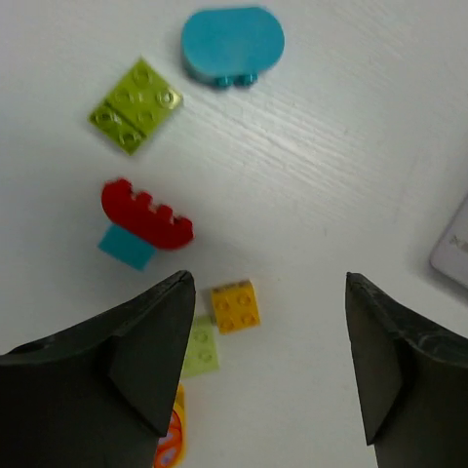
A vertical partition drawn in the image halfway between the light blue lego at (229,44) and the small blue brick at (119,243) splits the picture in two. Which part holds the light blue lego at (229,44): left or right?
right

For someone opposite the camera, to bring the small blue brick at (119,243) closer to the light blue lego at (229,44), should I say move it to your right or left?
left

